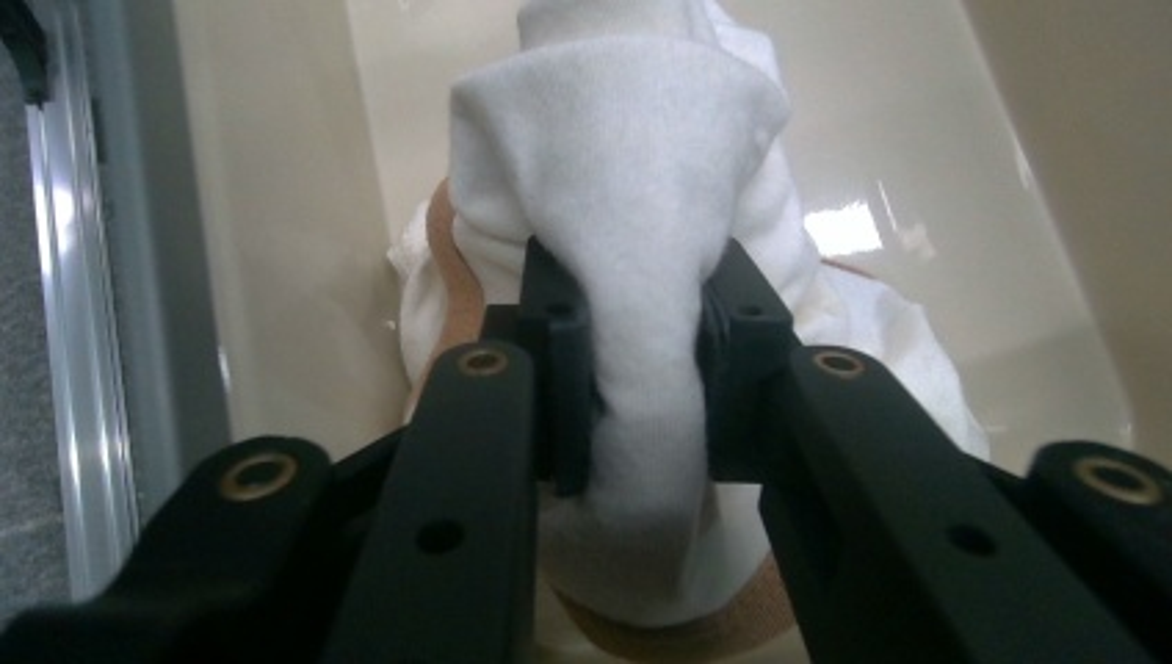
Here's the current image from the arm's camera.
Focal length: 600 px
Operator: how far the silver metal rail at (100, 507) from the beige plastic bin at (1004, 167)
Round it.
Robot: 25 centimeters
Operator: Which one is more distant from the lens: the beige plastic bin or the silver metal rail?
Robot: the beige plastic bin
